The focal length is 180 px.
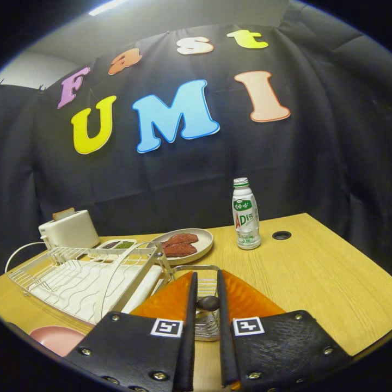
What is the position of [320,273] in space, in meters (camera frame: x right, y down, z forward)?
(0.215, 0.154, 0.225)

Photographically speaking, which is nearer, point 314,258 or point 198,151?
point 314,258

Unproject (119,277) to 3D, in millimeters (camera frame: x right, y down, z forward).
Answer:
(-177, 210, 339)

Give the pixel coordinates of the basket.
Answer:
(205, 321)

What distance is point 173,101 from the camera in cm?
60.7

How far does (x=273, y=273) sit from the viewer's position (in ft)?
0.91

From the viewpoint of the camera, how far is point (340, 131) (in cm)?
49.0

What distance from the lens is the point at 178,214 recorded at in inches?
25.91

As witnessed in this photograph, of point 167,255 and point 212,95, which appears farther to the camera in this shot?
point 212,95

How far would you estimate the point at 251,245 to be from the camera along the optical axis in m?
0.39

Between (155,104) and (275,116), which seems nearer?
(275,116)

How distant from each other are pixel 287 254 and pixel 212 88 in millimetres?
689

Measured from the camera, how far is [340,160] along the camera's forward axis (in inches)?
20.78

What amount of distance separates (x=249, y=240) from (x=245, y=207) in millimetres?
91

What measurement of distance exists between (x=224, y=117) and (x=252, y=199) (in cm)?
38.8

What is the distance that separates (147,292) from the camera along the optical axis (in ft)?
0.90

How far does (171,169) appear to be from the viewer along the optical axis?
0.64 meters

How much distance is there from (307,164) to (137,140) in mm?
659
